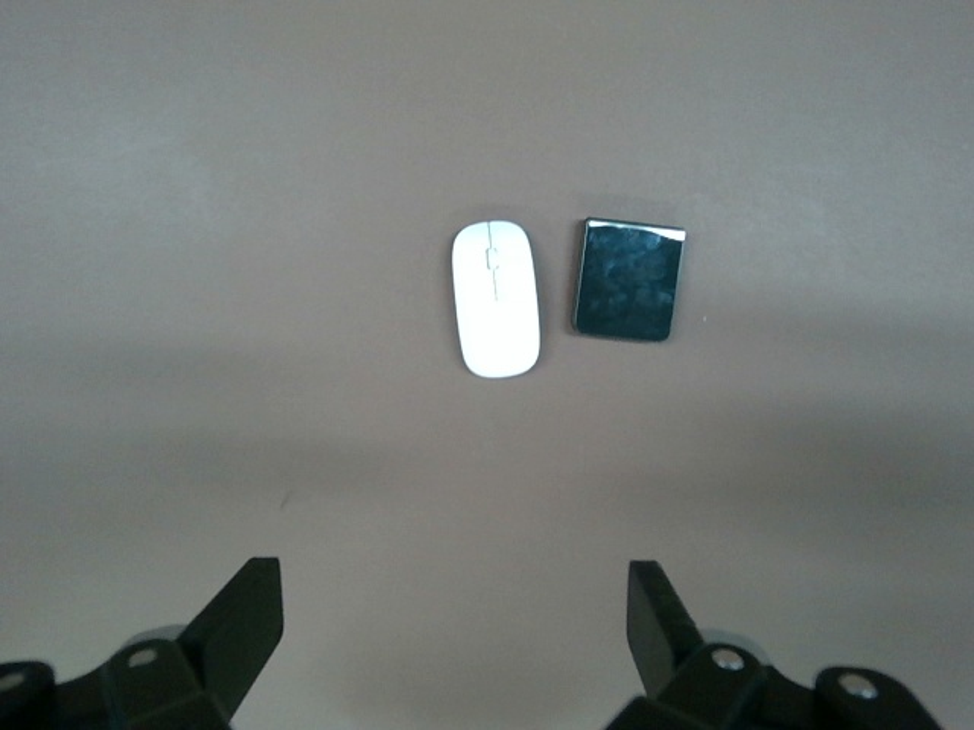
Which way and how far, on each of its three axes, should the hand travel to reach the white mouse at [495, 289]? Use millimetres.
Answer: 12 millimetres right, 98 millimetres up and 266 millimetres forward, relative to the hand.
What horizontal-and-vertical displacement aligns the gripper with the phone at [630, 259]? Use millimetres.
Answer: Adjust 110 millimetres right and 120 millimetres up.
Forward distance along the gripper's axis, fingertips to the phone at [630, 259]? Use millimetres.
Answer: 274 millimetres forward.
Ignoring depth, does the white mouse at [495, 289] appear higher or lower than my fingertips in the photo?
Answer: The white mouse at [495, 289] is higher in the photo.
